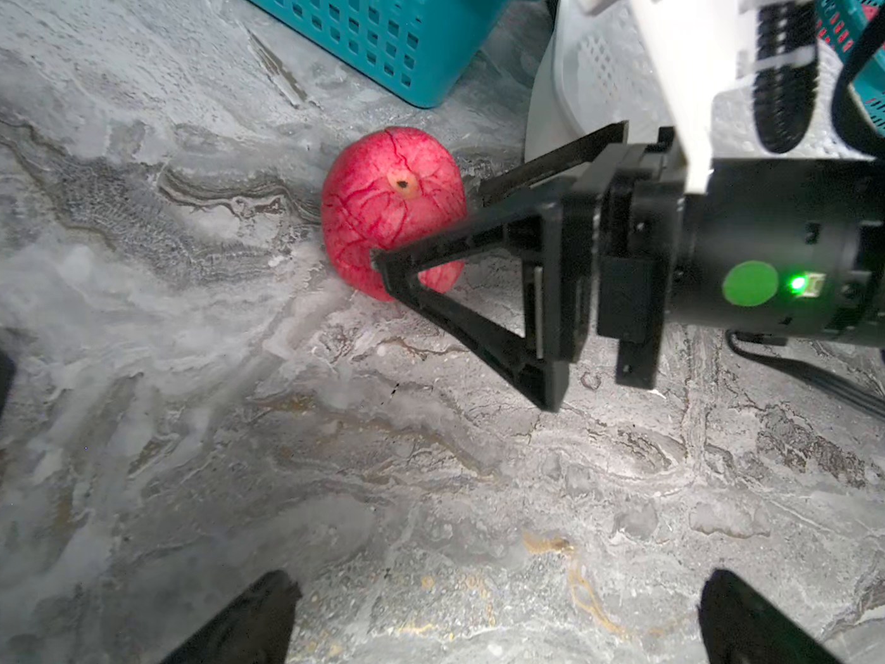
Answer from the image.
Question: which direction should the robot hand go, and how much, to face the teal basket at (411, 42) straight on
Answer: left by 4.8 centimetres / up by 12.7 centimetres

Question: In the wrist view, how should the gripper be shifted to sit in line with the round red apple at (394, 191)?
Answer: left by 4.5 centimetres / up by 6.6 centimetres

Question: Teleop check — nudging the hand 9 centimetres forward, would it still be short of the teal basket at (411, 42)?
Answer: yes

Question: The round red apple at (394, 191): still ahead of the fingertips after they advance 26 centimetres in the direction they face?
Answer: no

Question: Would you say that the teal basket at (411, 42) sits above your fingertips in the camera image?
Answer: yes

